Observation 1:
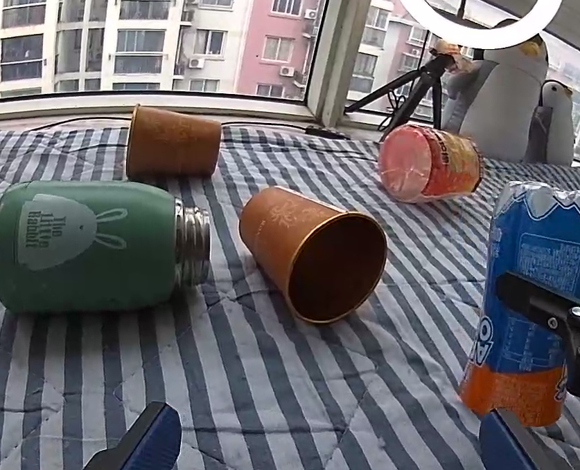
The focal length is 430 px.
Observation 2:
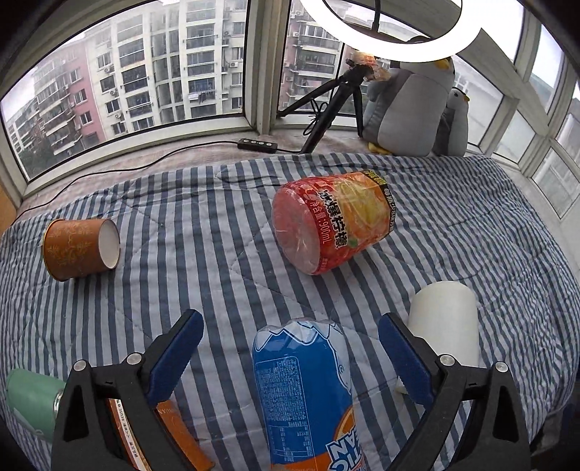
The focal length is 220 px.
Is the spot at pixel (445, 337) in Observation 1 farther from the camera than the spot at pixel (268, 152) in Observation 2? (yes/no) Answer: no
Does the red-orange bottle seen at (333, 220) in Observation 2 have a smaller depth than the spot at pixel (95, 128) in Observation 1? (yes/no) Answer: yes
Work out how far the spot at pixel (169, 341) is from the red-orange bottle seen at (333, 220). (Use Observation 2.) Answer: roughly 0.124 m
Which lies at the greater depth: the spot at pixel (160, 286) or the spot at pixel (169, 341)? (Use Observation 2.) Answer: the spot at pixel (160, 286)
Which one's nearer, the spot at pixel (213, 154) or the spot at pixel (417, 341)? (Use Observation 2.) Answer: the spot at pixel (417, 341)
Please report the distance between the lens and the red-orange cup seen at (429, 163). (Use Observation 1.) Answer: roughly 0.403 m
